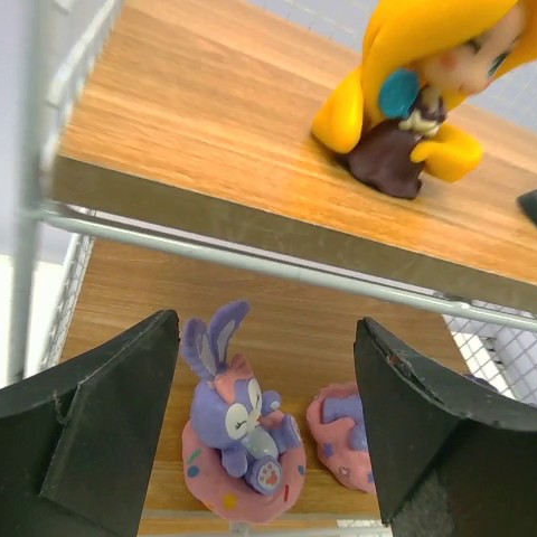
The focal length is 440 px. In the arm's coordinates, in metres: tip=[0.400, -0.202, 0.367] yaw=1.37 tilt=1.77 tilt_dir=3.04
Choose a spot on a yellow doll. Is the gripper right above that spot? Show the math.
Yellow doll: pixel (427, 79)
Spot straight below the gripper: (208, 420)
Error right in the image ~ 0.001 m
Error up in the image ~ -0.010 m, ignoring height (the point only appears above the landing spot because of the viewpoint)
Image right, in the arm's axes = (cos(yaw), sin(yaw)) = (cos(1.37), sin(1.37)) = (0.199, 0.980)
Image up, in the arm's axes = (-sin(yaw), cos(yaw)) = (-0.980, 0.199)
Move = error right * image right + error up * image up = 0.001 * (0.199, 0.980) + (-0.010) * (-0.980, 0.199) = (0.010, -0.001) m
Target = tip + move = (0.400, -0.202) + (0.010, -0.001) = (0.410, -0.203) m
Length of the move = sqrt(0.010**2 + (-0.001)**2) = 0.010 m
Lined up (within 0.02 m)? 0.010 < 0.02, so yes
